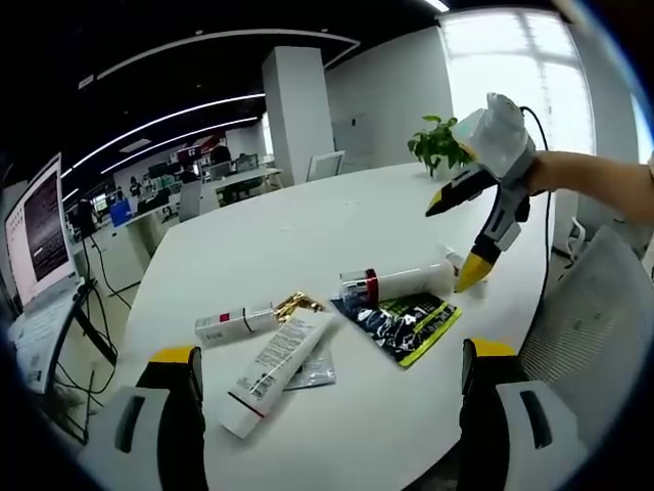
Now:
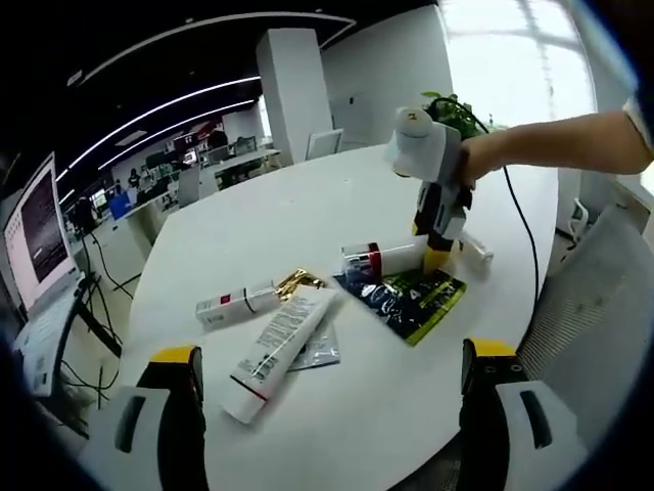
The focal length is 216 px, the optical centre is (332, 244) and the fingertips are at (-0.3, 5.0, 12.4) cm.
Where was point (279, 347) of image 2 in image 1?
[276, 366]
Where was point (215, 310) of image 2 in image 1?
[214, 327]
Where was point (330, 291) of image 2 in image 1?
[327, 314]
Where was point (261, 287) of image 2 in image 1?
[259, 308]
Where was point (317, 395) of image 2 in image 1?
[313, 413]
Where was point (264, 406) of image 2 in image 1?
[260, 422]
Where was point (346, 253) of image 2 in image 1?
[344, 279]
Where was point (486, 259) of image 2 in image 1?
[481, 284]
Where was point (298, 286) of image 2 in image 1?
[296, 309]
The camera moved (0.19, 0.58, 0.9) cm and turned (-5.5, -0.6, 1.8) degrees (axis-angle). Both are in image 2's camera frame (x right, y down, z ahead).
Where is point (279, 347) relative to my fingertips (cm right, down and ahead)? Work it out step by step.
Same point in image 1: (276, 366)
Lens distortion: too large to triangulate
Depth by eye: about 19.0 cm
Right of the camera: about -5.2 cm
Down from the camera: about 10.1 cm
From the fingertips = (right, down, depth) - fingertips = (-5.2, 10.1, 19.0) - (-0.3, 5.0, 12.4) = (-4.9, 5.1, 6.6) cm
Would the fingertips close on that exact spot? no
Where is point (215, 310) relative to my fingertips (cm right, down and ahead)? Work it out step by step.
Same point in image 1: (214, 327)
Lens distortion: too large to triangulate
Depth by eye: about 24.7 cm
Right of the camera: about -15.5 cm
Down from the camera: about 8.8 cm
From the fingertips = (right, down, depth) - fingertips = (-15.5, 8.8, 24.7) - (-0.3, 5.0, 12.4) = (-15.2, 3.8, 12.3) cm
Would the fingertips close on that exact spot? no
